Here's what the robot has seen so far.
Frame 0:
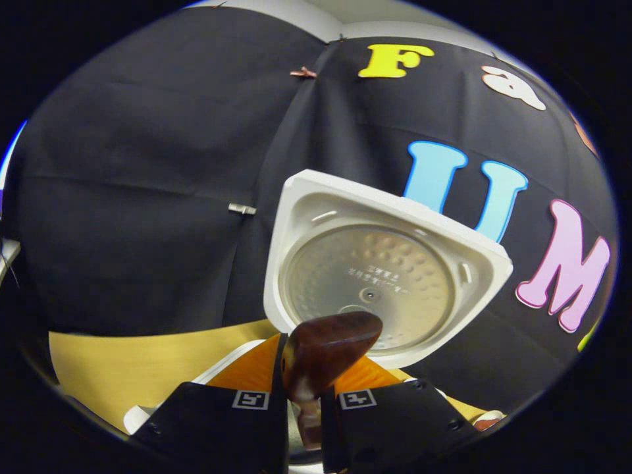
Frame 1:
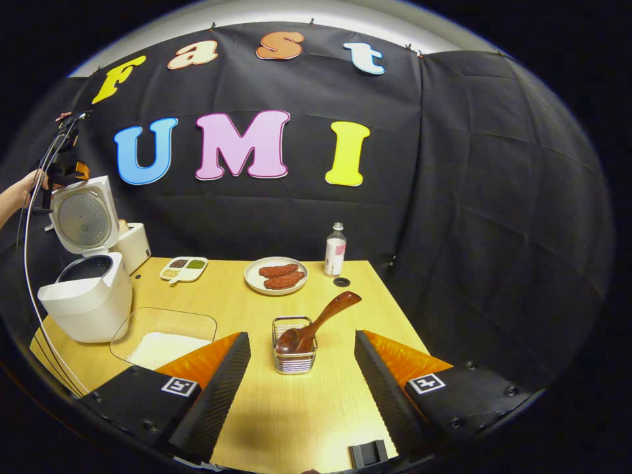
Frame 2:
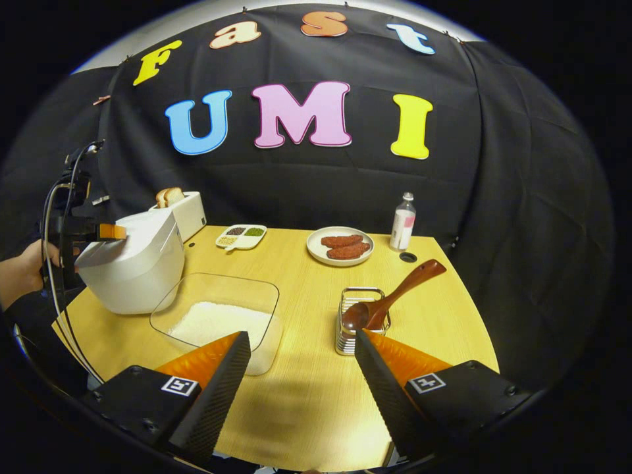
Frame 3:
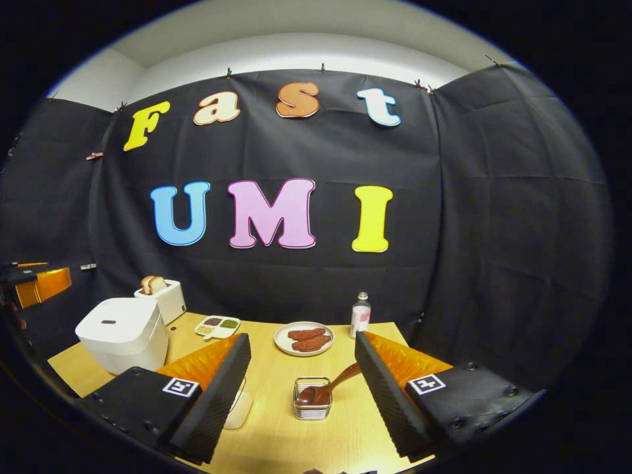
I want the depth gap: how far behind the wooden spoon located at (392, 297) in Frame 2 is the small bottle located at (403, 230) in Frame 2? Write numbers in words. Three hundred eleven millimetres
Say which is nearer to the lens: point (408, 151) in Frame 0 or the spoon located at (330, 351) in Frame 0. The spoon located at (330, 351) in Frame 0
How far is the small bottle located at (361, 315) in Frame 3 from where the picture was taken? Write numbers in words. Six hundred thirty-six millimetres
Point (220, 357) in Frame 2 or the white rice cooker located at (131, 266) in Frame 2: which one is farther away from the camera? The white rice cooker located at (131, 266) in Frame 2
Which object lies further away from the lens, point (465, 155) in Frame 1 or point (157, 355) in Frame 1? Point (465, 155) in Frame 1
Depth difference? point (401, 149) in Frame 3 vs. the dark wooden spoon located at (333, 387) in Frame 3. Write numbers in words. Five hundred seventy-seven millimetres
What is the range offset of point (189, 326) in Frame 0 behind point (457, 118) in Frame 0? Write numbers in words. Four hundred thirty-six millimetres
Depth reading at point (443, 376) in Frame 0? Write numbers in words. Three hundred ninety-two millimetres
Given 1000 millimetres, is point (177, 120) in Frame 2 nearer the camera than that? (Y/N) Y
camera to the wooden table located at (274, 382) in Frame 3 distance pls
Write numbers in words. Four hundred twenty-two millimetres
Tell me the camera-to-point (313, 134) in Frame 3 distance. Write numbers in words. Eight hundred twenty-three millimetres
